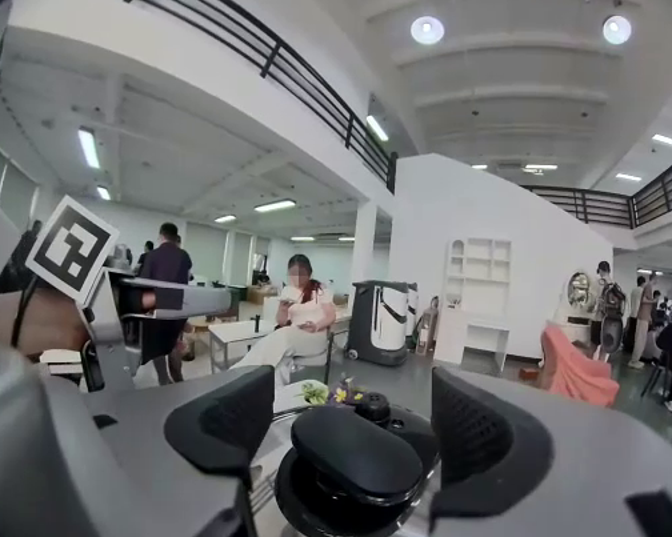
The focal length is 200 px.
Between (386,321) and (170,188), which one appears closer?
(386,321)

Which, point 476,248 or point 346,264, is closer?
point 476,248

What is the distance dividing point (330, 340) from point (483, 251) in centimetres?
273.4

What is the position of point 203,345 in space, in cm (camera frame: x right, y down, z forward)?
(-203.9, 117.0, 269.7)

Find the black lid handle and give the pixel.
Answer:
(352, 456)

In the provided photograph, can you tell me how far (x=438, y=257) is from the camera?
126.11 inches

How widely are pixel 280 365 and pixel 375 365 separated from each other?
152.8 cm

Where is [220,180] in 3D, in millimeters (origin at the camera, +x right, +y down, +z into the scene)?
(-2102, -1584, 3247)

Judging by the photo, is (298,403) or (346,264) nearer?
(298,403)

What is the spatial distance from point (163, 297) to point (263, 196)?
4354mm

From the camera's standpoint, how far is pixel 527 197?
2362 mm

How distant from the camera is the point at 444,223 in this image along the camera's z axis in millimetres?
3167

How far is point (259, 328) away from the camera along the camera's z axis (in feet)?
6.290

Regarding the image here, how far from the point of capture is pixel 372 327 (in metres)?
2.406

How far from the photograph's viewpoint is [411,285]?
10.001ft

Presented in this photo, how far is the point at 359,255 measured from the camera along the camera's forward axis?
3.151 m

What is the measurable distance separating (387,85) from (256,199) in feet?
12.472

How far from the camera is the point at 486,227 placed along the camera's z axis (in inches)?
107.95
